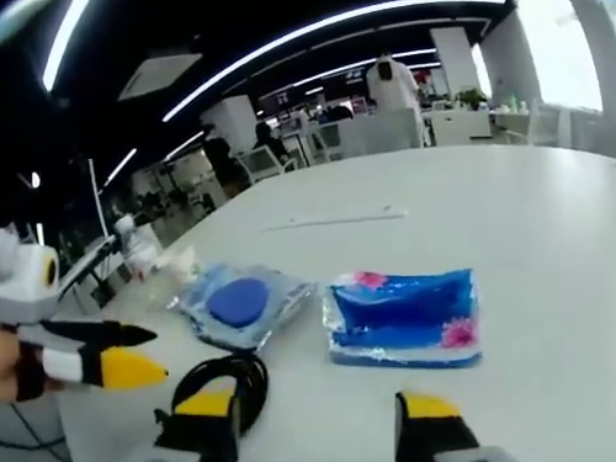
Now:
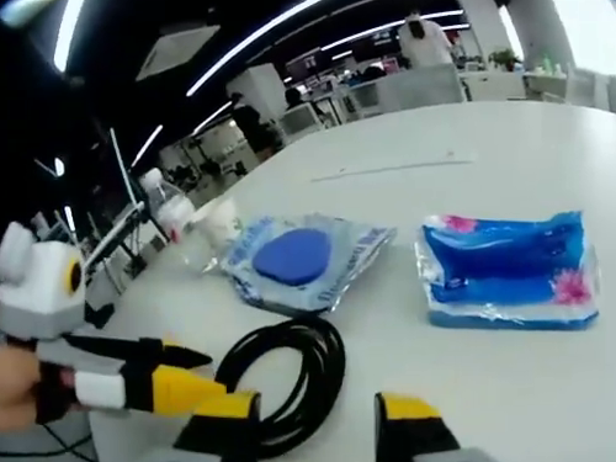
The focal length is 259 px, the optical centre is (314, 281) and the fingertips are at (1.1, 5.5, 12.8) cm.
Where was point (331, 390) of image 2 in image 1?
[253, 413]
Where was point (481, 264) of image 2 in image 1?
[379, 315]
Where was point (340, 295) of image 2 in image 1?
[266, 337]
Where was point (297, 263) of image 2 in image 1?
[240, 308]
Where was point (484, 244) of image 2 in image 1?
[381, 300]
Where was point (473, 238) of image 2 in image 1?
[374, 294]
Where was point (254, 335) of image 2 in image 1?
[203, 365]
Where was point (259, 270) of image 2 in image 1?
[210, 312]
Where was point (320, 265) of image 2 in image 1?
[258, 311]
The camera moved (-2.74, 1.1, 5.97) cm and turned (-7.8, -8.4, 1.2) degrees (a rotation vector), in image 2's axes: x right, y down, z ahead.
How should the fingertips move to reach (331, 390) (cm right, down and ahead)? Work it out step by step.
Same point in image 1: (253, 413)
Lens distortion: too large to triangulate
Depth by eye ≈ 14.7 cm
Right of the camera ≈ 1.0 cm
Down from the camera ≈ 6.6 cm
Offset = (right, down, depth) - fingertips = (1.0, 6.6, 14.7) - (1.1, 5.5, 12.8) = (-0.1, 1.1, 1.9) cm
If I closed now, would that point be between the fingertips? no
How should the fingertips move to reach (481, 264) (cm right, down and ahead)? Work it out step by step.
Same point in image 1: (379, 315)
Lens distortion: too large to triangulate
Depth by eye ≈ 15.3 cm
Right of the camera ≈ 11.6 cm
Down from the camera ≈ -1.2 cm
Offset = (right, down, depth) - fingertips = (11.6, -1.2, 15.3) - (1.1, 5.5, 12.8) = (10.5, -6.7, 2.5) cm
If I closed now, would that point be between the fingertips? no
